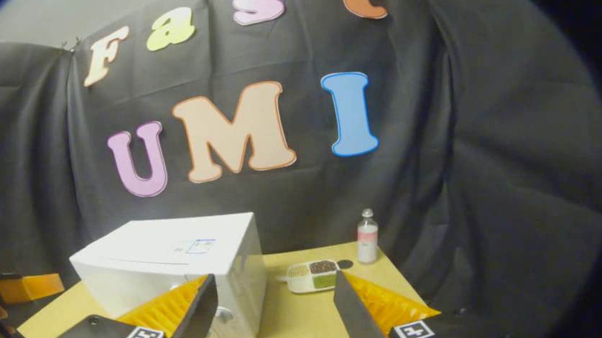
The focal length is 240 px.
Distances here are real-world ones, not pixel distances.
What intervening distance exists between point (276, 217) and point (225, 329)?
45.7 centimetres

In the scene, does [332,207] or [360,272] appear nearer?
[360,272]

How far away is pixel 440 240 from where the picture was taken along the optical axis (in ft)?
2.522

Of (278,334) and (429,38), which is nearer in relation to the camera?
(278,334)

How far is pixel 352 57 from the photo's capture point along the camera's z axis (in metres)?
0.658

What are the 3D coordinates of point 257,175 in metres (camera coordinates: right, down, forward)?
(-0.134, 0.022, 0.704)

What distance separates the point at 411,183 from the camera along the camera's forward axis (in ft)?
2.455

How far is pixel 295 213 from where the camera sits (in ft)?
2.419

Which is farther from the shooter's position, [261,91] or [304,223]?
[304,223]

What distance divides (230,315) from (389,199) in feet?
2.081

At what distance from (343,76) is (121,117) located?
78.0 centimetres

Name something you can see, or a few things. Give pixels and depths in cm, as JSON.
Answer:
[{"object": "food container", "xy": [312, 275], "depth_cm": 58.9}, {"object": "small bottle", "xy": [367, 237], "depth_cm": 60.3}]

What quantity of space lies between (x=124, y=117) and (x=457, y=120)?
47.34 inches

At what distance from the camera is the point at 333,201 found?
744mm

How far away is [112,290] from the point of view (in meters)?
0.288

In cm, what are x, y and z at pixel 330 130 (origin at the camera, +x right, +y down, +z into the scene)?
(9.4, -13.3, 69.8)

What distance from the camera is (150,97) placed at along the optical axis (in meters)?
0.625

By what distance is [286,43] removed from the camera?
636 millimetres
